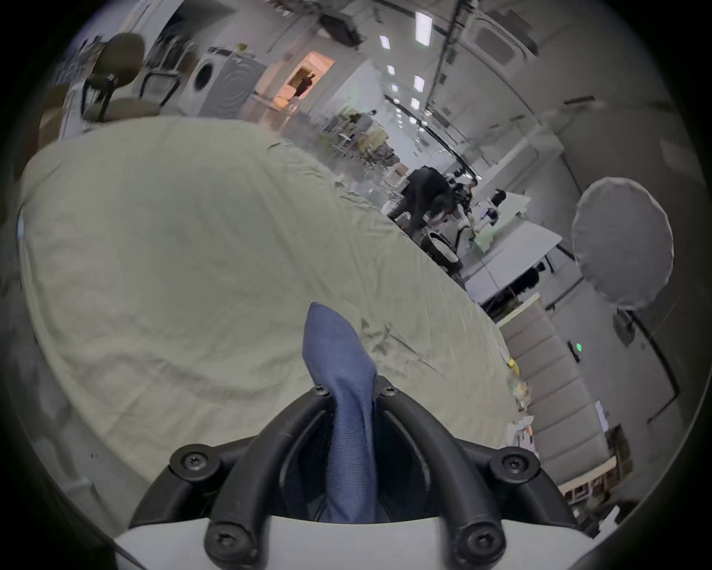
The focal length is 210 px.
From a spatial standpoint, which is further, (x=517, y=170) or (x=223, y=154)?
(x=517, y=170)

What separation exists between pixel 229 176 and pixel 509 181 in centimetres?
652.8

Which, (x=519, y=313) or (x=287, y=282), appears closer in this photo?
(x=287, y=282)

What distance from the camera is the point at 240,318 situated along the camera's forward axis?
0.799 ft

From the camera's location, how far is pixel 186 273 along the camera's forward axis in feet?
0.728

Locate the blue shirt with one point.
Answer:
[342, 369]

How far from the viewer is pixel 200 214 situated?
0.289 metres

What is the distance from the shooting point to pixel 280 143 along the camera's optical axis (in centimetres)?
79.2

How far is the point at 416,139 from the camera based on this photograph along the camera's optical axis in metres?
5.662

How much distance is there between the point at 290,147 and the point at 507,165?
606.4 centimetres

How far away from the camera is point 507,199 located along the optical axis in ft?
11.636

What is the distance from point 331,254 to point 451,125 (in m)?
8.148

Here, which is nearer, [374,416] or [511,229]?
[374,416]

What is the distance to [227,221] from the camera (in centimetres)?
32.3

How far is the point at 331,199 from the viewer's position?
0.694 meters

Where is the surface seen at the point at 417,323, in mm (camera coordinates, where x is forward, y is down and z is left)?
(541, 99, -162)

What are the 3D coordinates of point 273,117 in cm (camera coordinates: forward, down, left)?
(347.8, -375.7, 184.6)

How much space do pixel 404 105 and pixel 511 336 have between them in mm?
7647
